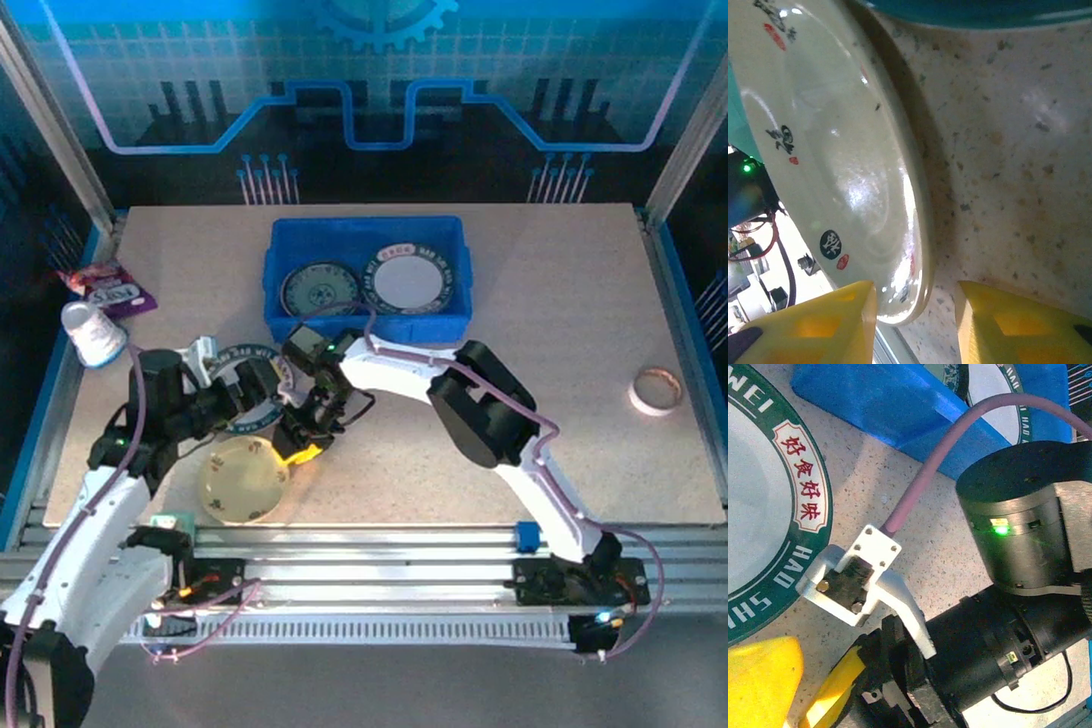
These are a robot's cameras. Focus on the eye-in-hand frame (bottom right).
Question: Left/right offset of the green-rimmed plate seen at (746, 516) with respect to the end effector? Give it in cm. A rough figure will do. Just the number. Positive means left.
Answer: 13

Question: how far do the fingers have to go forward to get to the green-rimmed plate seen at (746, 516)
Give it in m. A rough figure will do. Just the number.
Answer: 0.10

